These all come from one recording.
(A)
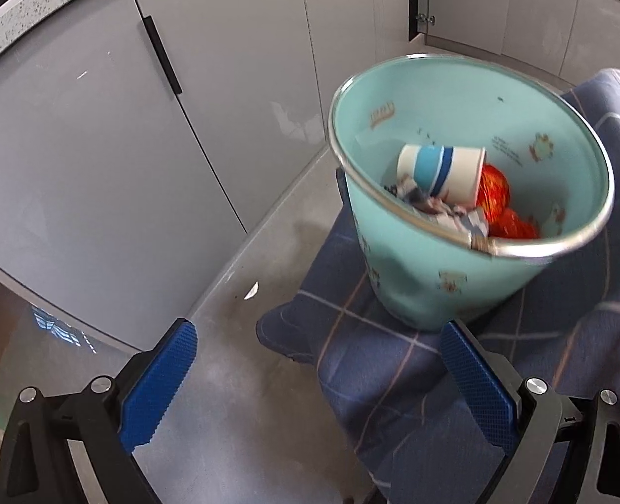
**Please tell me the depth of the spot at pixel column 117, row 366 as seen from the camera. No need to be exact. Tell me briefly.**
Somewhere near 72 centimetres.

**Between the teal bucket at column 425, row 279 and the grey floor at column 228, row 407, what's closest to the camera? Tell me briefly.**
The teal bucket is closest.

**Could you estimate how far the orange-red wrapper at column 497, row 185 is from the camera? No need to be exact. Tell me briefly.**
25 centimetres.

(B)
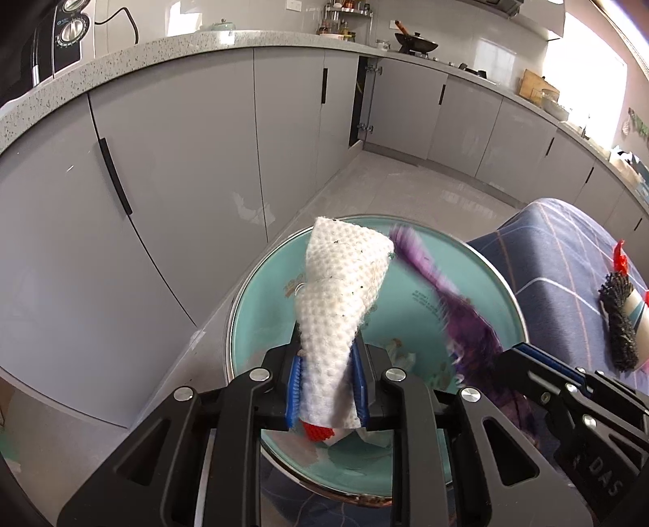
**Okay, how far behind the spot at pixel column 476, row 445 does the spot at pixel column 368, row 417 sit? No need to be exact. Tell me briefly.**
Around 2 centimetres deeper.

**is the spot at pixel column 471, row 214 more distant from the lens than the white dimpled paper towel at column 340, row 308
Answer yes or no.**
Yes

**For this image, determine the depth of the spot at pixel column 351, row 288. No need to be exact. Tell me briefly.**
Somewhere near 11 centimetres.

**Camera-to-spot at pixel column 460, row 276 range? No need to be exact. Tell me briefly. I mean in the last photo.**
It's roughly 21 centimetres from the lens.

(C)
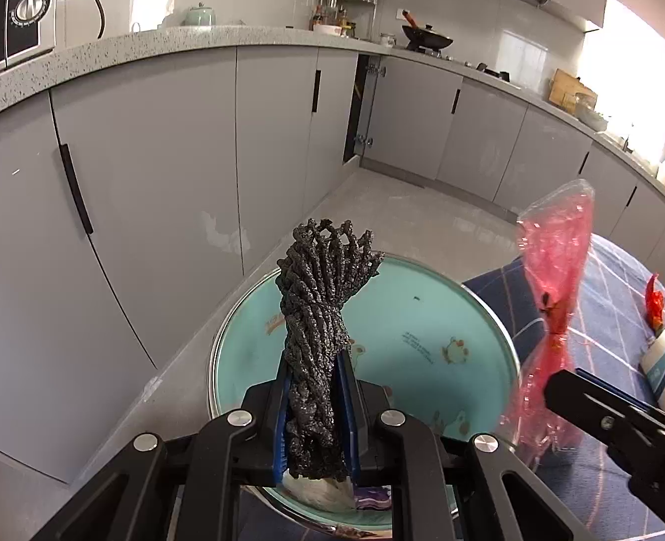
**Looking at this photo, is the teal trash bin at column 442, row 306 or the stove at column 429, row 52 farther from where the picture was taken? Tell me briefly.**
I think the stove.

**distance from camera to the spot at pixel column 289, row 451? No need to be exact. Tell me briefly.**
Depth: 9 centimetres.

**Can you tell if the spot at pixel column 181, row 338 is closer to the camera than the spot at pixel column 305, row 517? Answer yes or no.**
No

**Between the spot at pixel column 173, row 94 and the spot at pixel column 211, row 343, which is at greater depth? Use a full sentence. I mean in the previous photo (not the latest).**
The spot at pixel column 211, row 343 is the farther one.

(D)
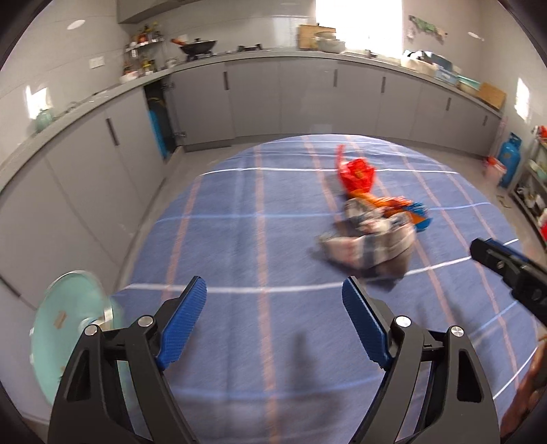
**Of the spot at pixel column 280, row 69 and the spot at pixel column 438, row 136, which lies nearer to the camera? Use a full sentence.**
The spot at pixel column 280, row 69 is the nearer one.

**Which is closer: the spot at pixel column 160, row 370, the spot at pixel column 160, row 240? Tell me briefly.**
Closer: the spot at pixel column 160, row 370

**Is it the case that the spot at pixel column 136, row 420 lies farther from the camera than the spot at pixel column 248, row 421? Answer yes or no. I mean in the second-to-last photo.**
Yes

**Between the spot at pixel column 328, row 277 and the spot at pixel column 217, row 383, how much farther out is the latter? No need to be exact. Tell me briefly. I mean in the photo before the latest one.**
2 centimetres.

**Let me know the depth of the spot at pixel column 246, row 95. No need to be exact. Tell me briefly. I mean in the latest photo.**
Close to 136 centimetres.

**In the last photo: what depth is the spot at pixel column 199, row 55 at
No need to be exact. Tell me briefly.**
121 centimetres or so.

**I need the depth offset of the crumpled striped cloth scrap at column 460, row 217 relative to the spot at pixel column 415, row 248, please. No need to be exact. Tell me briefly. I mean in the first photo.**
Around 8 centimetres deeper.

